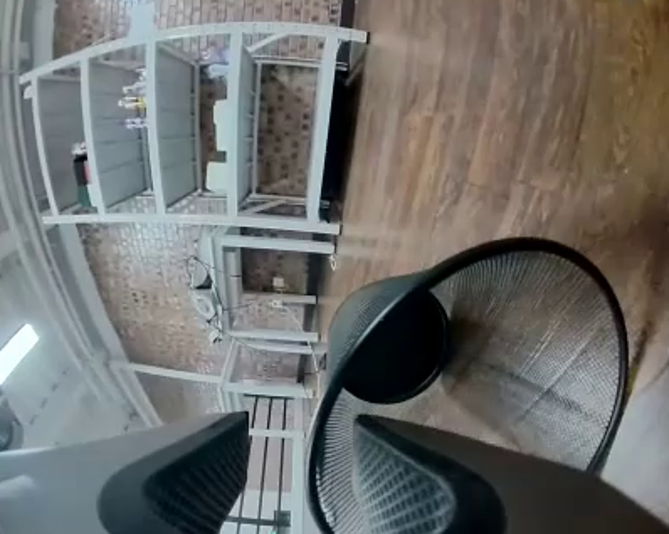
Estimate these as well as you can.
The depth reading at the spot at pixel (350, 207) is 1.16 meters.
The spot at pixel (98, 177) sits 1.03 meters from the camera.
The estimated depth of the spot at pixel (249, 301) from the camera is 2.11 meters.
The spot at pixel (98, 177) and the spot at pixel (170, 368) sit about 2.39 meters from each other.
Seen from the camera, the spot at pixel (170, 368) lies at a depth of 2.51 meters.
